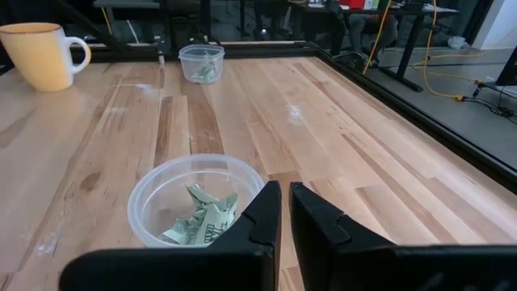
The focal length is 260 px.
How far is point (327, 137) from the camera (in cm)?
39.6
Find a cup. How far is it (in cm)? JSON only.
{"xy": [36, 43], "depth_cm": 41.9}
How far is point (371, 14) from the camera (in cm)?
215.9
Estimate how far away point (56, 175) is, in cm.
29.8
